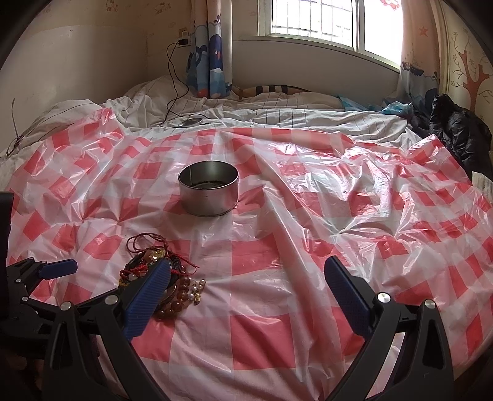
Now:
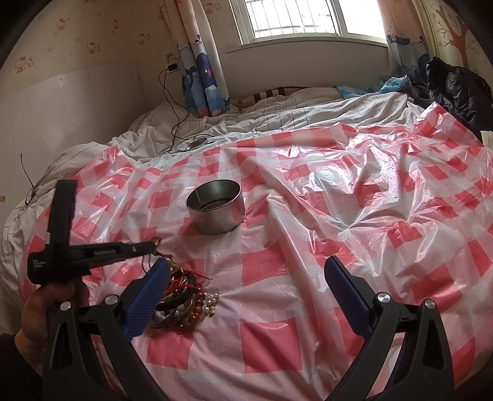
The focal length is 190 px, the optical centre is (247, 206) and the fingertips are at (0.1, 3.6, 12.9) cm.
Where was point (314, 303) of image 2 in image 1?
[311, 300]
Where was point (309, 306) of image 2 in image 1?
[304, 303]
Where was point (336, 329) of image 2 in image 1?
[333, 328]
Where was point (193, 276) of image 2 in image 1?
[179, 260]
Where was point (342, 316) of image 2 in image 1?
[340, 315]
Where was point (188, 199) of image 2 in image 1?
[181, 174]
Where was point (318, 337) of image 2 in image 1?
[312, 335]
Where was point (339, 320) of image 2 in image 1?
[336, 319]
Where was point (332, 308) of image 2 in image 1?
[329, 307]
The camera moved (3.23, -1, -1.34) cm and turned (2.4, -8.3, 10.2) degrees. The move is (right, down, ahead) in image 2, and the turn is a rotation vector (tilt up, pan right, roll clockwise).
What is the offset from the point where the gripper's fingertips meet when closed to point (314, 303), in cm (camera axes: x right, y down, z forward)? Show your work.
Match in image 1: (311, 300)
Lens distortion: large, but it mostly cancels out here
Corrected for the turn = (311, 300) rotated by (-2.4, 8.3, -10.2) degrees = (364, 300)
Shift in x = 364 - 314 = 50 px
Pixels from centre = 364 - 247 = 117 px
Depth = (focal length * move right - pixels from centre * move ahead) / shift = (190 * 3.23 - 117 * (-1.34)) / 50 = (613.7 - (-156.78)) / 50 = 770.48 / 50 = 15.4 cm
Right of the camera ≈ 6.3 cm
Down from the camera ≈ 9.0 cm
From the fingertips = (right, down, depth) - fingertips = (6.3, 9.0, 15.4) - (0.1, 3.6, 12.9) = (6.2, 5.4, 2.5) cm
Between the fingers? no
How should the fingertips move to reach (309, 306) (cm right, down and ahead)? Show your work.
Match in image 1: (304, 303)
Lens distortion: large, but it mostly cancels out here
Corrected for the turn = (304, 303) rotated by (-2.4, 8.3, -10.2) degrees = (356, 305)
Shift in x = 356 - 309 = 47 px
Pixels from centre = 356 - 247 = 109 px
Depth = (focal length * move right - pixels from centre * move ahead) / shift = (190 * 3.23 - 109 * (-1.34)) / 47 = (613.7 - (-146.06)) / 47 = 759.76 / 47 = 16.2 cm
Right of the camera ≈ 6.1 cm
Down from the camera ≈ 9.8 cm
From the fingertips = (right, down, depth) - fingertips = (6.1, 9.8, 16.2) - (0.1, 3.6, 12.9) = (6.0, 6.2, 3.3) cm
Between the fingers? no
